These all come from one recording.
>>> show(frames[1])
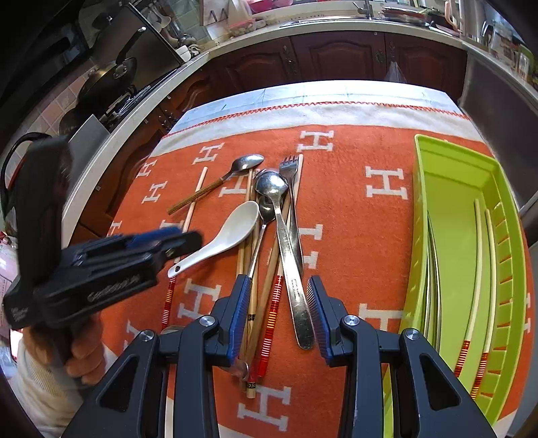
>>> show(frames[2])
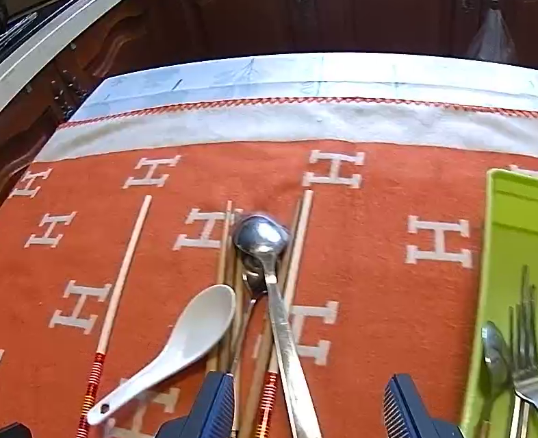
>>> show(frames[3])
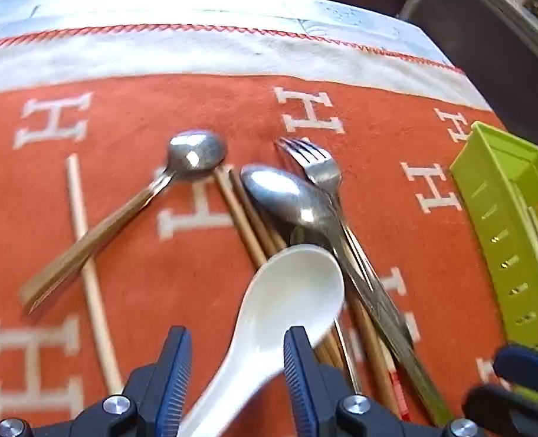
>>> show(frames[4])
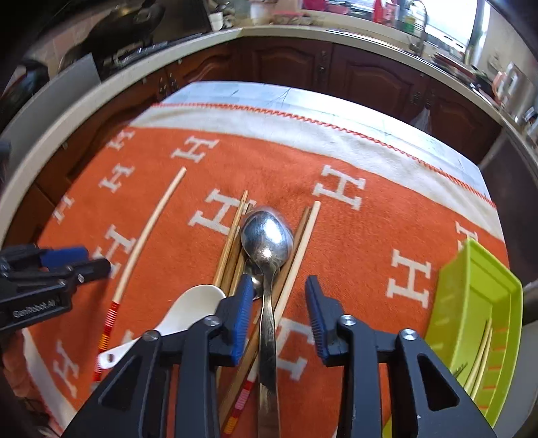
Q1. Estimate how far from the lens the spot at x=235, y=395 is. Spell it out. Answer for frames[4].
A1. ten centimetres

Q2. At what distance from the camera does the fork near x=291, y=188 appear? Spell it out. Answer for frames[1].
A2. twenty-one centimetres

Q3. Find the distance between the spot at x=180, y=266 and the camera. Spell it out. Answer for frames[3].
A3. seventeen centimetres

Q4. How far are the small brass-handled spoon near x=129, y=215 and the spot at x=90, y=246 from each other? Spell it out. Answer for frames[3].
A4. three centimetres

